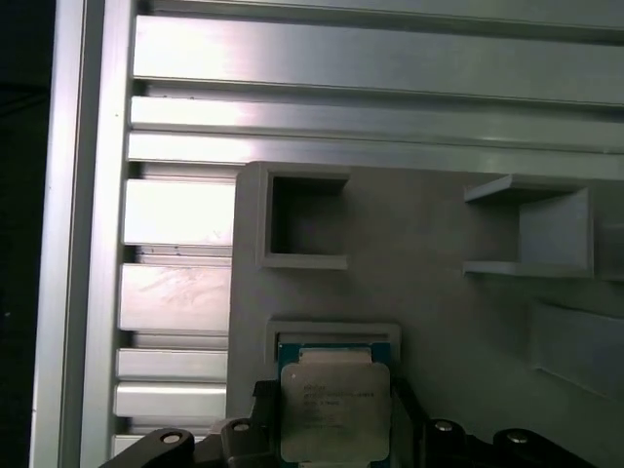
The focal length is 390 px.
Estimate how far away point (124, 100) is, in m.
0.183
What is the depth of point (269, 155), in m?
0.187
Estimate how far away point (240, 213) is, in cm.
17.9
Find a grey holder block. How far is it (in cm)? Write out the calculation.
Position in the image: (556, 219)
Edges: (528, 176), (528, 276)
Size in pixels = 276 - 176 = 100 px
Physical size ≈ 3.8 cm
Depth = focal length · physical size / size in pixels = 390 · 3.8 / 100 = 14.8 cm
